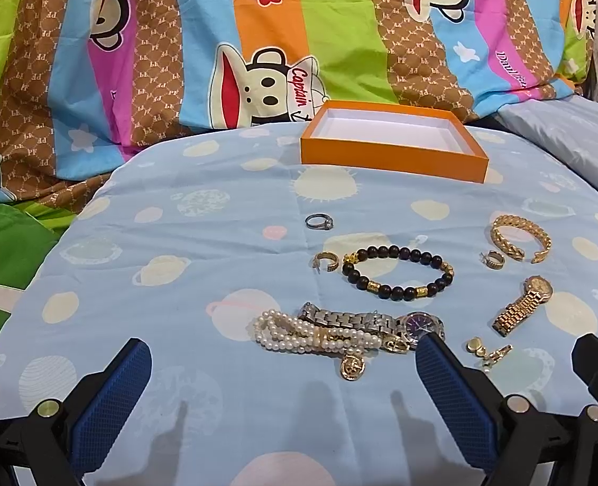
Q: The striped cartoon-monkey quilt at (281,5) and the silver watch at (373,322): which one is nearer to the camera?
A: silver watch
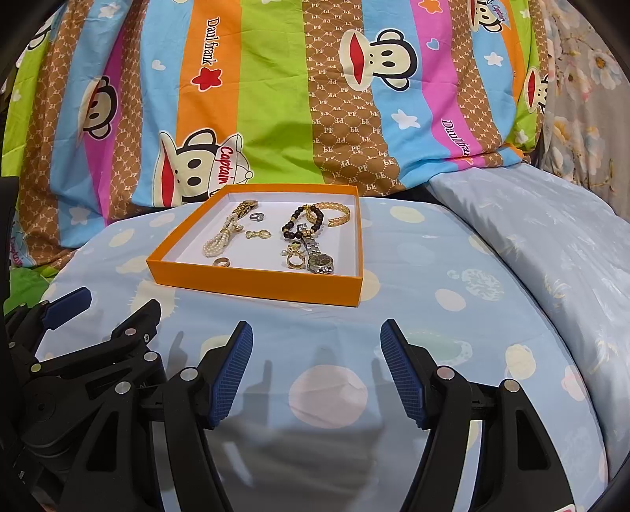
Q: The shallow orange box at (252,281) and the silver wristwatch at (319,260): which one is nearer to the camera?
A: shallow orange box
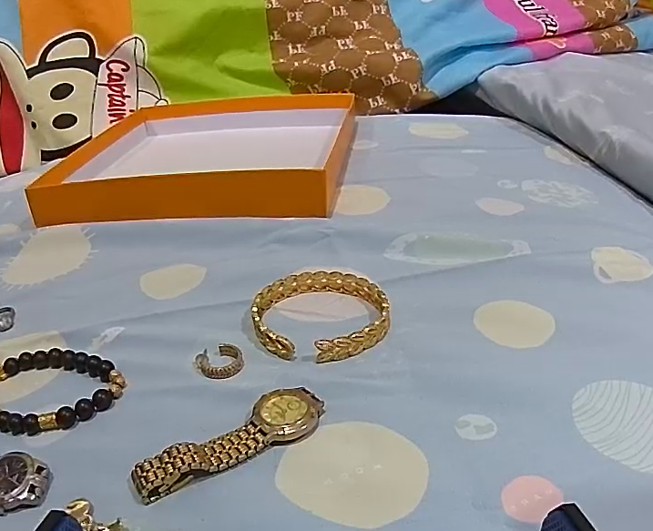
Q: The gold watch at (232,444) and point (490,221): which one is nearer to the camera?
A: gold watch at (232,444)
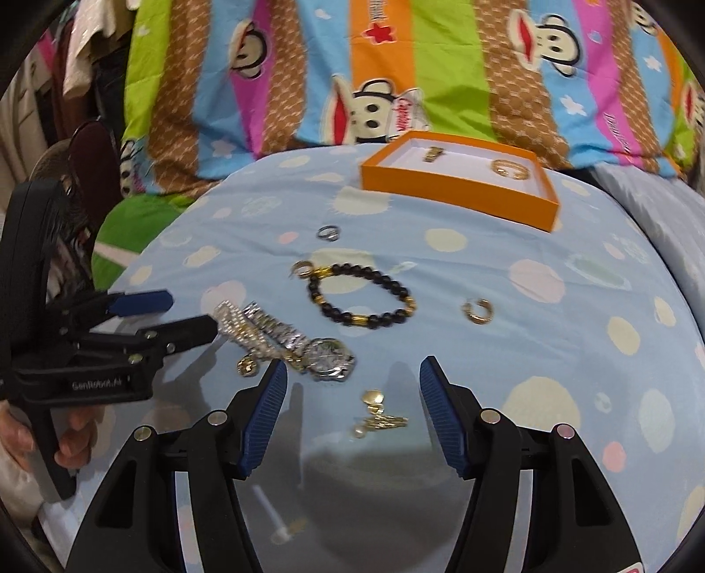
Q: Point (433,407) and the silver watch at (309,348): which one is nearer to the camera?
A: point (433,407)
